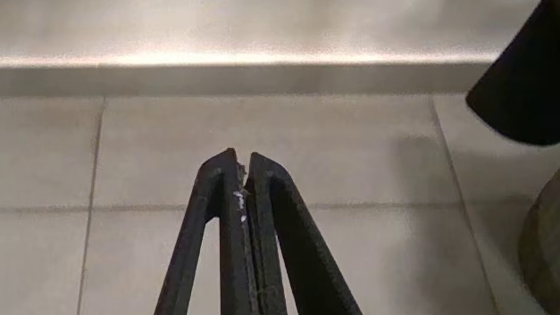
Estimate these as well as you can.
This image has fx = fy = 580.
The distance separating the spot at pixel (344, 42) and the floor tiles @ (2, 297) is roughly 665 millimeters.
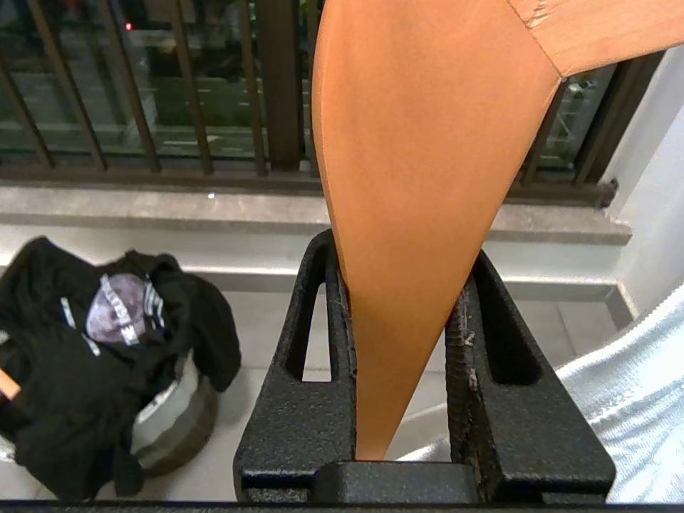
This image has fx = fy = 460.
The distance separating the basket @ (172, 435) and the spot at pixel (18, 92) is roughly 765 millimeters.
